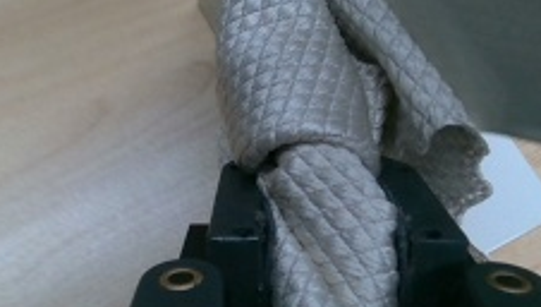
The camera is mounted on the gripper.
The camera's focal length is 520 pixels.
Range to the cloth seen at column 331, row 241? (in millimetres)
82 mm
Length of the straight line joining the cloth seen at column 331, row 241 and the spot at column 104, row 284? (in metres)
0.102 m
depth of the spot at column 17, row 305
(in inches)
6.0 in
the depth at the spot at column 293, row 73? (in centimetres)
9.6 cm
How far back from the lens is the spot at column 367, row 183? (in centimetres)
8.7 cm
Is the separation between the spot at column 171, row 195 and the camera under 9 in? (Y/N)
Y
